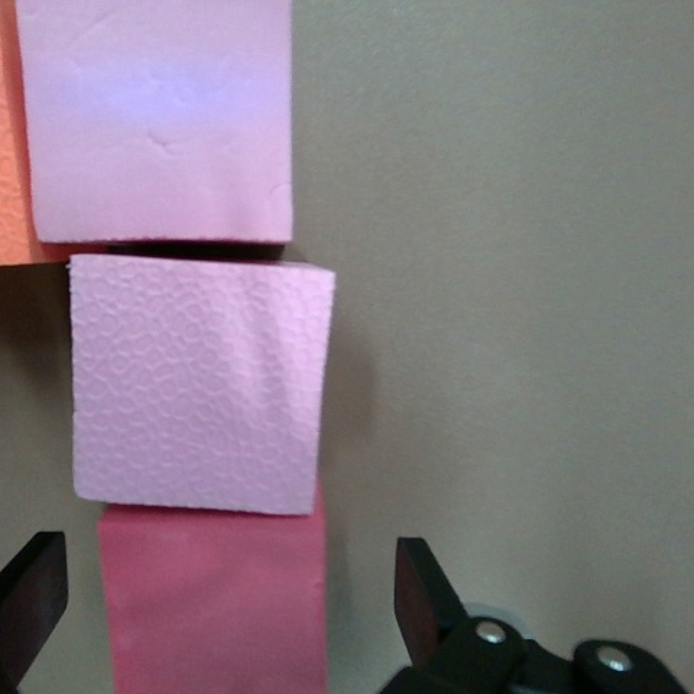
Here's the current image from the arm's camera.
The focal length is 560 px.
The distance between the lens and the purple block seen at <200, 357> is 13 cm.
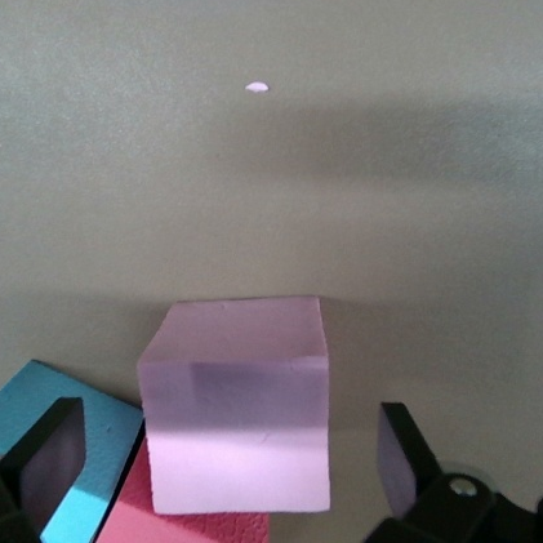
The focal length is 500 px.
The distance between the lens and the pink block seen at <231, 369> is 16 cm.
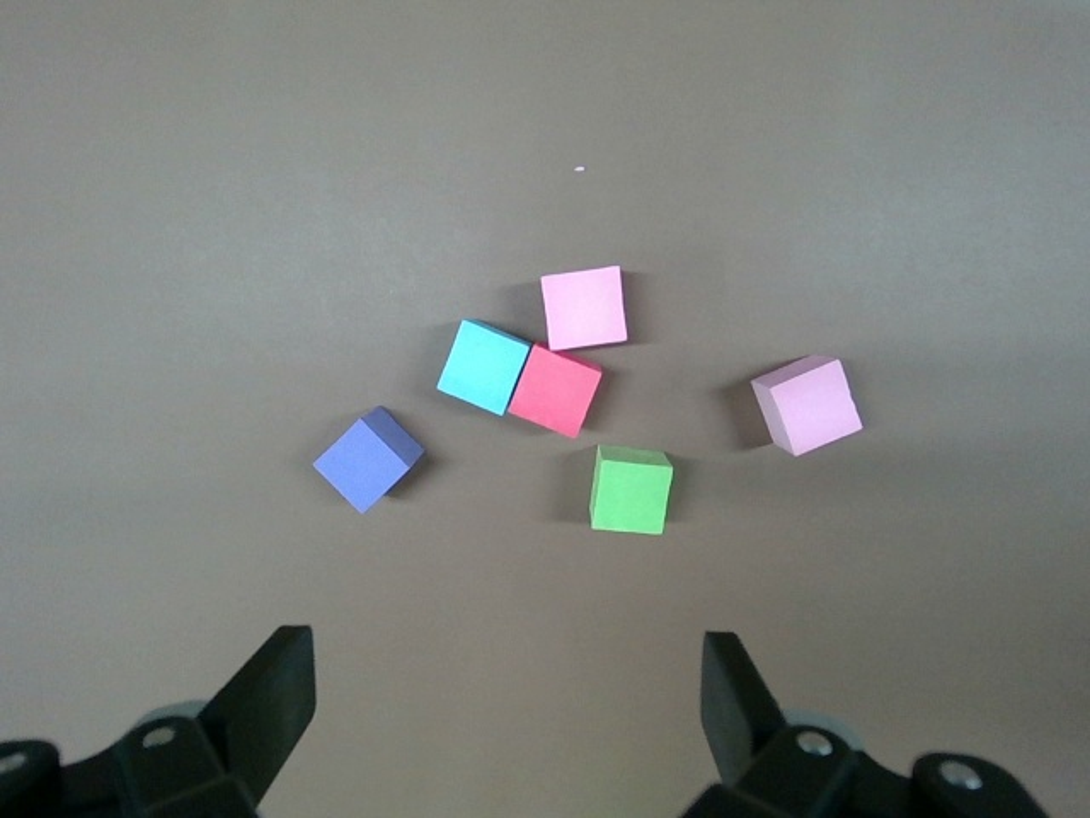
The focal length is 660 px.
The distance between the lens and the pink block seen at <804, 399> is 53 cm.
